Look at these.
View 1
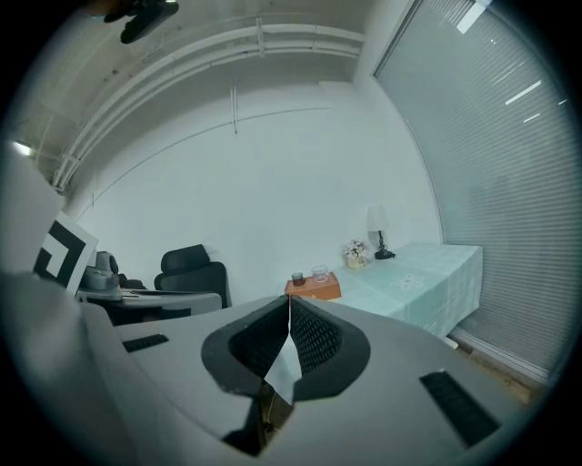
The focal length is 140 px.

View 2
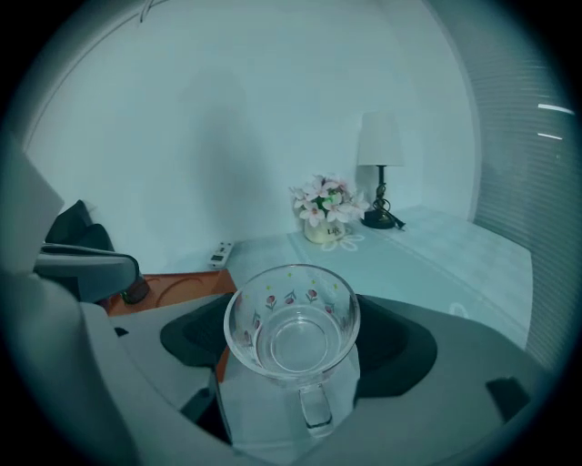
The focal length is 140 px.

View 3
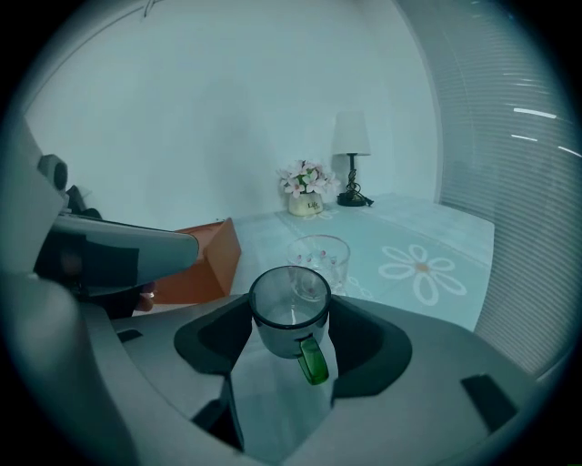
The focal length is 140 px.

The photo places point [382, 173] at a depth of 66.3 cm.
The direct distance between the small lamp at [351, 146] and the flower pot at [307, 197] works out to 26.4 cm.
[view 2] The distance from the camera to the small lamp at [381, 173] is 39.6 cm.
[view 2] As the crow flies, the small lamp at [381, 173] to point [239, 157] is 45.8 cm.
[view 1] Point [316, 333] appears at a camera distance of 7.4 cm.
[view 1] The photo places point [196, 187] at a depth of 92.7 cm.
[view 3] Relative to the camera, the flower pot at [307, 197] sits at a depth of 44.6 cm.
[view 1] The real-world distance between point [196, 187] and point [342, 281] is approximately 120.6 cm.
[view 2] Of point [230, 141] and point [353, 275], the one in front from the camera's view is point [353, 275].
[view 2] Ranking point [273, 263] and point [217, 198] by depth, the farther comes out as point [217, 198].
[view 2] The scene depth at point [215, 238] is 44.0 cm.
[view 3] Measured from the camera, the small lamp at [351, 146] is 44.1 cm away.
